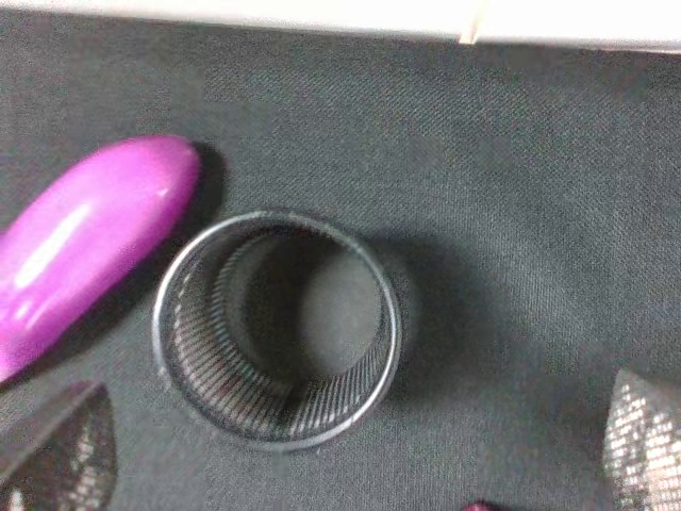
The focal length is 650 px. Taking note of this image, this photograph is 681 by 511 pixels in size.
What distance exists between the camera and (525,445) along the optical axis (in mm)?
332

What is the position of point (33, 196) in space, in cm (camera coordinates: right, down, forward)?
(-15.9, -3.1, 33.6)

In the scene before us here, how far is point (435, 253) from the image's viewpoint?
33.3 cm

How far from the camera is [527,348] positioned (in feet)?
1.087

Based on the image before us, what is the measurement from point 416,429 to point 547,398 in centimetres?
6.8

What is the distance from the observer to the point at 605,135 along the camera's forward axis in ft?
1.083

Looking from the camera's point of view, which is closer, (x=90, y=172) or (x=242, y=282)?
(x=90, y=172)

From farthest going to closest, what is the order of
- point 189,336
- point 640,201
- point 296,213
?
1. point 640,201
2. point 189,336
3. point 296,213

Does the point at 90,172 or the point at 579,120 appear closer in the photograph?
the point at 90,172

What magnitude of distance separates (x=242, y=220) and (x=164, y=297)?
4.1cm

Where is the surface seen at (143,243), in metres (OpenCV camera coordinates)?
(-0.095, -0.006, 0.310)

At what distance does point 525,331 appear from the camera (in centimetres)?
33.1

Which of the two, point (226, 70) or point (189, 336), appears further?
point (226, 70)

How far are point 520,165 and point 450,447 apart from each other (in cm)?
14.8

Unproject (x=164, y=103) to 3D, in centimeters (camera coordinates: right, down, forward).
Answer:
(-9.1, -7.8, 33.5)

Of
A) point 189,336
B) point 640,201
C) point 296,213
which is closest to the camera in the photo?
point 296,213

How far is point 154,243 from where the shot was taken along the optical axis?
0.317m

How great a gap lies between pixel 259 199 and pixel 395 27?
0.114m

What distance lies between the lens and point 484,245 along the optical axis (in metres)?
0.332

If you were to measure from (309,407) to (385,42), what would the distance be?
187 millimetres

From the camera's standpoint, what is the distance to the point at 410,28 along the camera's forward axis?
1.110 feet

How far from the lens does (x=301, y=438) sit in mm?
241

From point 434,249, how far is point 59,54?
0.217m
